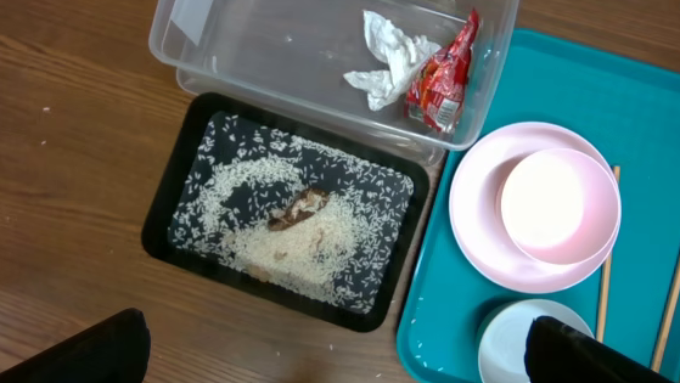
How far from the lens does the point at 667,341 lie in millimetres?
434

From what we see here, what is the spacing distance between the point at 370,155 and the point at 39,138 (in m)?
0.384

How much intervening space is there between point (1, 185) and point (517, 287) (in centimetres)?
59.1

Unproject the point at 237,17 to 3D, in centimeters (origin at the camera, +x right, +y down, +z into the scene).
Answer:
(-11.8, -20.1, 45.5)

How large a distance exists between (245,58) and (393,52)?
0.169 metres

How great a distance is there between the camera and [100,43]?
46.1 centimetres

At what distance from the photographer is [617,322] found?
0.437 m

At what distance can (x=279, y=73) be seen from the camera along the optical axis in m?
0.452

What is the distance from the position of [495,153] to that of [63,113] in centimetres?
49.6

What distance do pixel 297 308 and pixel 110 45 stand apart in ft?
1.229

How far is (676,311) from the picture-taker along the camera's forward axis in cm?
43.5

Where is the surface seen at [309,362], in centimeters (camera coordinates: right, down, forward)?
(-3.4, 19.1, 43.9)

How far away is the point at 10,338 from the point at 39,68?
0.312 m

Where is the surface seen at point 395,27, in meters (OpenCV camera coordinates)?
(0.064, -0.188, 0.451)

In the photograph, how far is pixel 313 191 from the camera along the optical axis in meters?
0.433

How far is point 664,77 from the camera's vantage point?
442mm

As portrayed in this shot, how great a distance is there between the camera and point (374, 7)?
45.6 cm

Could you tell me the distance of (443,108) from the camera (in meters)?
0.415
